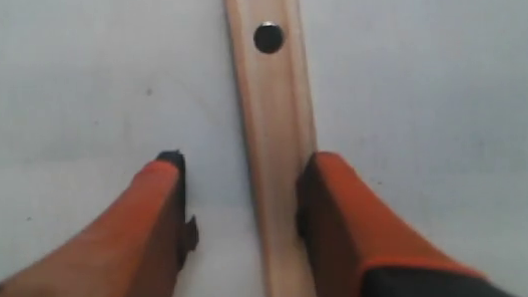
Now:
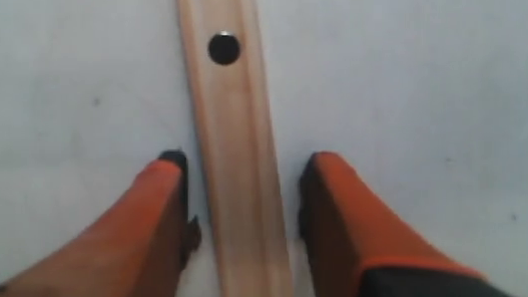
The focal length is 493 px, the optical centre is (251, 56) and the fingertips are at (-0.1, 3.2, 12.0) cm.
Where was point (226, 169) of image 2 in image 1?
[271, 154]
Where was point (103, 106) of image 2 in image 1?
[153, 98]
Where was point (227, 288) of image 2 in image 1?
[272, 276]
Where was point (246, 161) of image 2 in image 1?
[290, 146]
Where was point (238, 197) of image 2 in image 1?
[283, 184]
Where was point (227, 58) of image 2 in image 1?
[272, 47]
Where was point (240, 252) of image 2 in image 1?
[285, 239]
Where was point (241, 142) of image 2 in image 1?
[285, 128]
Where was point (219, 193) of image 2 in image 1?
[264, 179]
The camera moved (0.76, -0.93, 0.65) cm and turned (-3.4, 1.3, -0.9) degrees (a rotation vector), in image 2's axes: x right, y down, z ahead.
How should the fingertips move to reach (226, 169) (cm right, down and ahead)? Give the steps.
Same point in image 1: (271, 154)
Lens distortion: small
Corrected for the turn = (271, 154) rotated by (3.4, -1.3, 0.9) degrees = (258, 124)
Disparity in y = 124 - 169 = -45 px
Pixels from centre = 124 - 56 = 68 px
Depth = (focal length * move down - pixels from centre * move ahead) / disparity = (493 * (-0.93) - 68 * 0.65) / (-45) = (-458.49 - 44.2) / (-45) = -502.69 / (-45) = 11.2 cm
Right of the camera = (x - centre x) * depth / focal length = (226 - 251) * 11.2 / 493 = -0.6 cm
Down from the camera = (y - centre y) * depth / focal length = (169 - 56) * 11.2 / 493 = 2.6 cm
From the fingertips = (right, down, depth) - fingertips = (-0.6, 2.6, 11.2) - (-0.1, 3.2, 12.0) = (-0.5, -0.6, -0.8) cm
Would the fingertips close on that exact spot? yes
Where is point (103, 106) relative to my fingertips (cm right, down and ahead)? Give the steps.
Same point in image 1: (153, 98)
Lens distortion: small
Corrected for the turn = (153, 98) rotated by (3.4, -1.3, 0.9) degrees = (141, 67)
Disparity in y = 67 - 106 = -39 px
Pixels from centre = 67 - 56 = 11 px
Depth = (focal length * move down - pixels from centre * move ahead) / disparity = (493 * (-0.93) - 11 * 0.65) / (-39) = (-458.49 - 7.15) / (-39) = -465.64 / (-39) = 11.9 cm
Right of the camera = (x - centre x) * depth / focal length = (103 - 251) * 11.9 / 493 = -3.6 cm
Down from the camera = (y - centre y) * depth / focal length = (106 - 56) * 11.9 / 493 = 1.2 cm
From the fingertips = (right, down, depth) - fingertips = (-3.6, 1.2, 11.9) - (-0.1, 3.2, 12.0) = (-3.5, -2.0, -0.1) cm
Would the fingertips close on that exact spot? no
